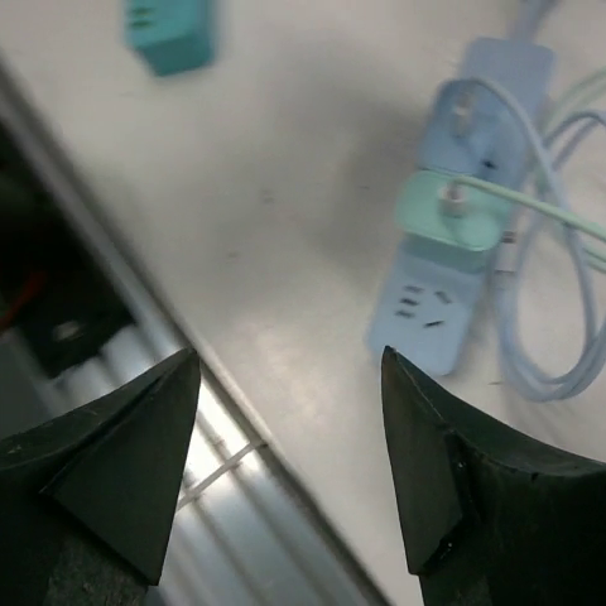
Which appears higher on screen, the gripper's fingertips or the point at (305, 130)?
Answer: The point at (305, 130).
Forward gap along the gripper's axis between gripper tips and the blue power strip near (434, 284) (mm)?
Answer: 77mm.
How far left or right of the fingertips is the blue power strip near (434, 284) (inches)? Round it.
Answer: Right 3in.
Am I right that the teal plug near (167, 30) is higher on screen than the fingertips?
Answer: Yes.
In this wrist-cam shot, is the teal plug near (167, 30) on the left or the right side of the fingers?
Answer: Left.
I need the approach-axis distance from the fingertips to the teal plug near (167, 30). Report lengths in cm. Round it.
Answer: 24cm.
